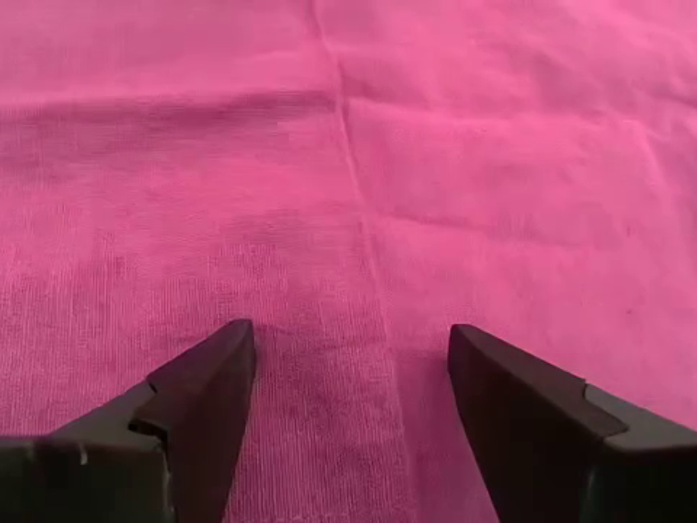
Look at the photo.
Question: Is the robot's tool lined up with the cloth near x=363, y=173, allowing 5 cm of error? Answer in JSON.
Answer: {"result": true}

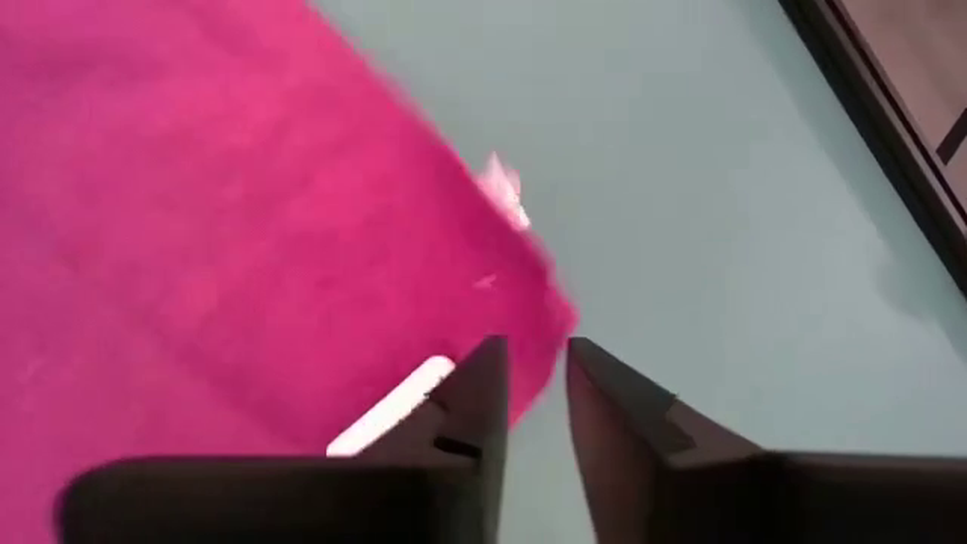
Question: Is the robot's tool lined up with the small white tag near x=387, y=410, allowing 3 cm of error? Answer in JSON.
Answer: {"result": false}

